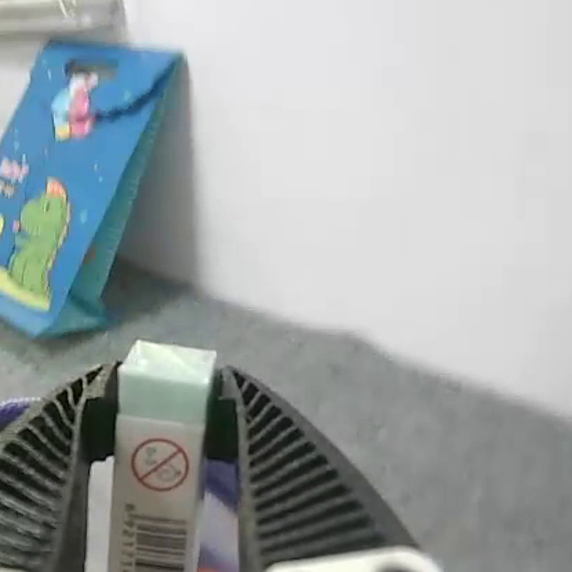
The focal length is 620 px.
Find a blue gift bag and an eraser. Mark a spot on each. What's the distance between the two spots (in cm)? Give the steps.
Blue gift bag: pixel (59, 197), depth ≈ 54.2 cm
Eraser: pixel (156, 463), depth ≈ 11.8 cm
Gap across the image ≈ 15.4 cm
Depth gap = 54.2 - 11.8 = 42.4 cm
Total distance = √(gap across the image² + depth gap²) = √(15.4² + 42.4²) = 45.1 cm
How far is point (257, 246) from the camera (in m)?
0.54
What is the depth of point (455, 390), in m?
0.44
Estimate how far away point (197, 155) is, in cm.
55.4
